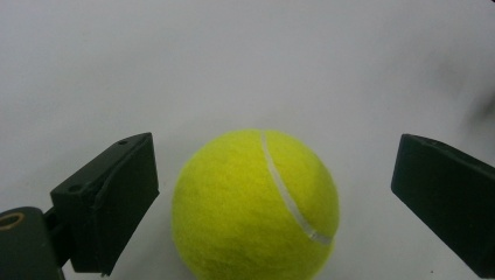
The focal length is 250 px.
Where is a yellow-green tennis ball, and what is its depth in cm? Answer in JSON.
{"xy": [255, 204], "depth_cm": 7.6}
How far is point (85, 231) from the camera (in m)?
0.061
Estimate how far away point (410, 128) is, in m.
0.196
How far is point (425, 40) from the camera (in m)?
0.250
